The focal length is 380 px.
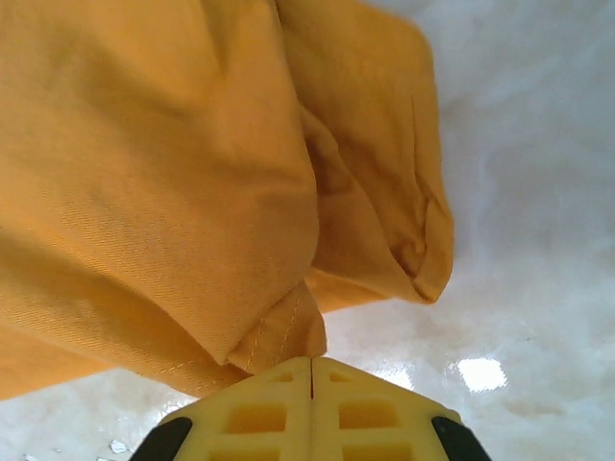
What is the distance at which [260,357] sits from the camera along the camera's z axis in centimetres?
11.0

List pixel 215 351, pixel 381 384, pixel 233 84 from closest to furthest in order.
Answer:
pixel 381 384
pixel 215 351
pixel 233 84

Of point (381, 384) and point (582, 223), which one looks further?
point (582, 223)

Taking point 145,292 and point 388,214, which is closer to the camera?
point 145,292

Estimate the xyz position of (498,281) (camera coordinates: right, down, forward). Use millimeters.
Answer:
(71, 18, 140)

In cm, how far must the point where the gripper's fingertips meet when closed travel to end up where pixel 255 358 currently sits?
2.3

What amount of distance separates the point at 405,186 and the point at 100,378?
15.6cm

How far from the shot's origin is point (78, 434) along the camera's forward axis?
173 mm

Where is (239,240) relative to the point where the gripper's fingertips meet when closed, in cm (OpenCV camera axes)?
(-2.2, -3.3, 2.4)

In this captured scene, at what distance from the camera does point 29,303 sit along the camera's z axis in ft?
0.371

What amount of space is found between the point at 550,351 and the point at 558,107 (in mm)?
89

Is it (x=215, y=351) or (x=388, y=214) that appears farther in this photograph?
(x=388, y=214)

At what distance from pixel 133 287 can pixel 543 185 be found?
0.145 metres

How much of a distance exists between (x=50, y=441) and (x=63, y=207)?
0.129 m

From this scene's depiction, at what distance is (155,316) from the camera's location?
0.119 metres

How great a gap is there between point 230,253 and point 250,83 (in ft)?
0.196

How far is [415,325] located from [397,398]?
8.0 centimetres

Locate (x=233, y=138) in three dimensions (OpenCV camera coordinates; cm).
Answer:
(-2.5, -3.3, 12.9)

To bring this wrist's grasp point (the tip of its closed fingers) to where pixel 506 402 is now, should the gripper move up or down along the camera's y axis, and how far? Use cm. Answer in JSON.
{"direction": "down", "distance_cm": 2.9}

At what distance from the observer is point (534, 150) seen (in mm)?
134

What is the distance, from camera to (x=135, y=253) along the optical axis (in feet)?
0.373

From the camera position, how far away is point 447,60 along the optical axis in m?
0.136

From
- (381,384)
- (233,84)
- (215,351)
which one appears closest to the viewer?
(381,384)

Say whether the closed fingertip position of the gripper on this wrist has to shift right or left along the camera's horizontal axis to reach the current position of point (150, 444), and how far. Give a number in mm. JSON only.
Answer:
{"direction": "left", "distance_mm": 24}

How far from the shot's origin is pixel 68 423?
0.173m

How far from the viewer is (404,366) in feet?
0.487

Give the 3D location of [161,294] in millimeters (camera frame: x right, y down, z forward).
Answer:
(-44, 18, 113)
